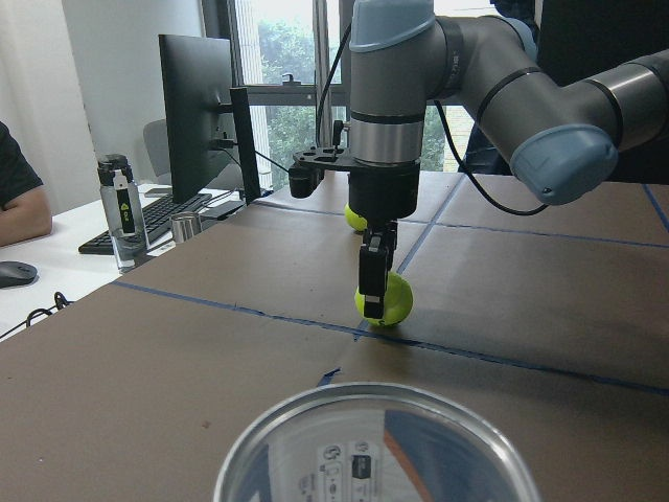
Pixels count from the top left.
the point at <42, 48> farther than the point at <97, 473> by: 63.8 inches
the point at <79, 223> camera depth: 51.4 inches
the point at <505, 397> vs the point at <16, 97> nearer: the point at <505, 397>
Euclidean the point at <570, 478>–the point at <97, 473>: 15.0 inches
